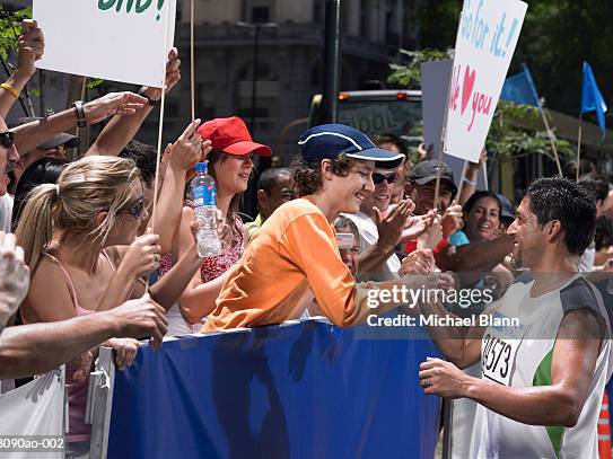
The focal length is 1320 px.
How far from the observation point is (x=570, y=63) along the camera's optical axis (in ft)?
103

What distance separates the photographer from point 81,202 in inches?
169

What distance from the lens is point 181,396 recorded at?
14.2ft

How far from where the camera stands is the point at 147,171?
612 cm

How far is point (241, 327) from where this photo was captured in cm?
490

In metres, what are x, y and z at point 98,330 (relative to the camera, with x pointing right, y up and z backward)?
(-0.54, -0.26, -3.43)

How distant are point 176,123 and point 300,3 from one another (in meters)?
6.92

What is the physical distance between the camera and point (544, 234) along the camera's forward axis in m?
4.85

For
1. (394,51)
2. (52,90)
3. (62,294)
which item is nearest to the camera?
(62,294)

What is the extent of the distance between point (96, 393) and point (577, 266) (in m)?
1.96

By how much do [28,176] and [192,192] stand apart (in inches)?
27.1

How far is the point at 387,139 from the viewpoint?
27.2ft

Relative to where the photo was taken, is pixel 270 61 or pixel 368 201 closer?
pixel 368 201

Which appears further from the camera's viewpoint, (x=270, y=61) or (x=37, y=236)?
(x=270, y=61)

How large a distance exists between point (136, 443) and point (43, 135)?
1.99 m

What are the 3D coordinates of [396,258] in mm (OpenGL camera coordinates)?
(451, -147, -6595)

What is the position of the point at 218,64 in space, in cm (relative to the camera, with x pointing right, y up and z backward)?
(-354, 663, -5303)

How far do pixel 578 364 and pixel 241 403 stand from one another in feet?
3.88

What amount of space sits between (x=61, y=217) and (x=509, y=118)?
56.9ft

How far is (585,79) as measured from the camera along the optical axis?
11.9 meters

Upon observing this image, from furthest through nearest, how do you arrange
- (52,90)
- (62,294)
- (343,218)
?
(52,90) → (343,218) → (62,294)

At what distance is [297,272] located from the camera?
16.4 ft
